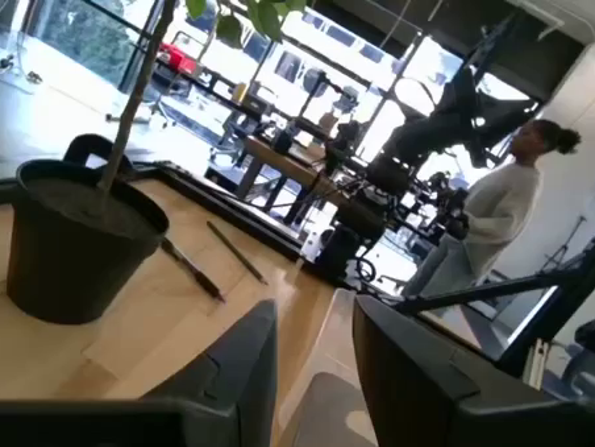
Determine the axial distance between the fingertips and the potted plant. In millimetres, please.
around 182 millimeters
Is the potted plant positioned to the left or right of the gripper in this frame?
left
